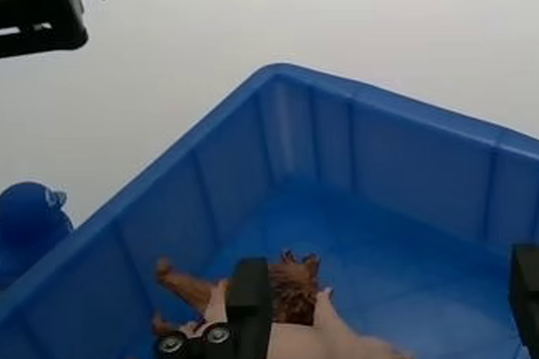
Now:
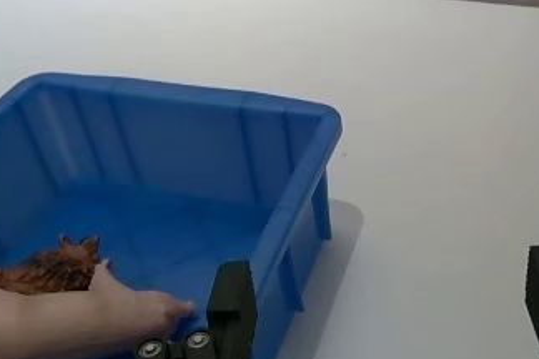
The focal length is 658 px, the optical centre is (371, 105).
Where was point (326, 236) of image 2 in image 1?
out of view
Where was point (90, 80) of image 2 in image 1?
[330, 81]
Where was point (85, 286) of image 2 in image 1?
[308, 318]
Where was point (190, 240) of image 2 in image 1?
[407, 271]
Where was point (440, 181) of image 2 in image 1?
out of view
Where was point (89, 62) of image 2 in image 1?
[306, 38]
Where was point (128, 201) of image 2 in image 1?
[343, 211]
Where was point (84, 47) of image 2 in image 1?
[301, 20]
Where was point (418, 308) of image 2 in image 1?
out of view
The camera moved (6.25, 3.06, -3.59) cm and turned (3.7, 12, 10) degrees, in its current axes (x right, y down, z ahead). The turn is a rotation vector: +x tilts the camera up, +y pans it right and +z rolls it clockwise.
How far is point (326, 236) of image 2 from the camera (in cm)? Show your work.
In image 1: out of view, so can't triangulate
Depth by eye ≈ 34.3 cm
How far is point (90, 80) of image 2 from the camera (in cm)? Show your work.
In image 1: (330, 81)
Lens distortion: small
Without the rotation = (330, 81) rotated by (-3.7, -12, -10) degrees = (188, 143)
Shift in x = 188 - 90 = 98 px
Pixels from centre = 188 - 371 = -183 px
Depth = (focal length * move right - pixels from centre * move ahead) / shift = (658 * 6.25 - (-183) * (-3.59)) / 98 = (4112.5 - 656.97) / 98 = 3455.53 / 98 = 35.3 cm
